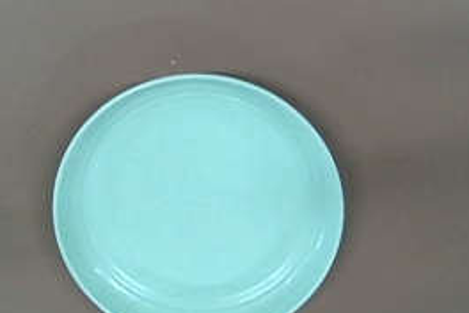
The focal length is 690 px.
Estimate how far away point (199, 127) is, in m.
0.47
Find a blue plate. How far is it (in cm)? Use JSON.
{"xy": [199, 196], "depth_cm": 48.9}
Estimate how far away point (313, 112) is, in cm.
47.5
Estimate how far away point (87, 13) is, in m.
0.46
